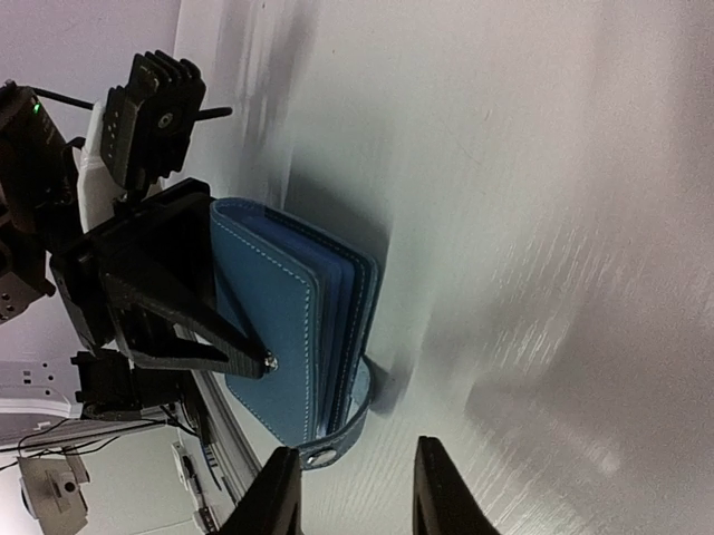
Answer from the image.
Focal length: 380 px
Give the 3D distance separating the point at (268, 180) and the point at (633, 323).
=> approximately 0.179 m
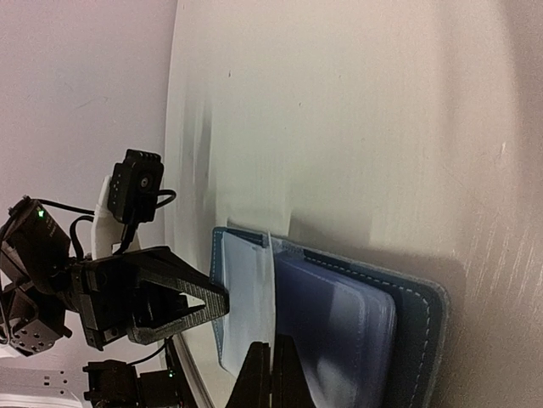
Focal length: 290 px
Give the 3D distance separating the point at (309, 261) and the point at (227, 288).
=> approximately 0.086 m
